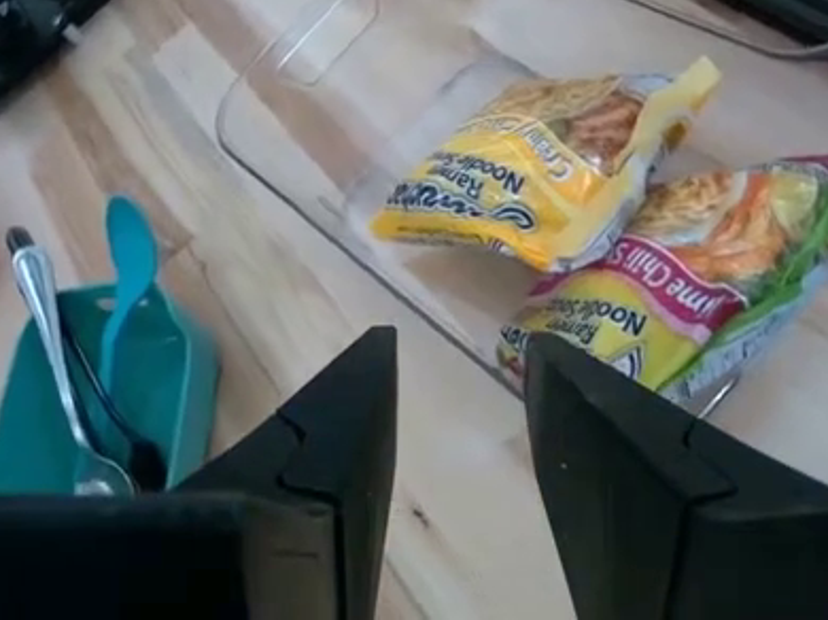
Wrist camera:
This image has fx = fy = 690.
Tell me how the hand must move, in its own frame, to be at the dark utensil at pixel (147, 468). I need it in cm. Answer: Left: 14.5 cm / down: 18.7 cm / forward: 20.4 cm
What's the depth to the yellow packet at pixel (529, 187) (cm)? Answer: 28.2 cm
Please say if the spoon at pixel (28, 260) is on the left or right of the tool. Answer: Left
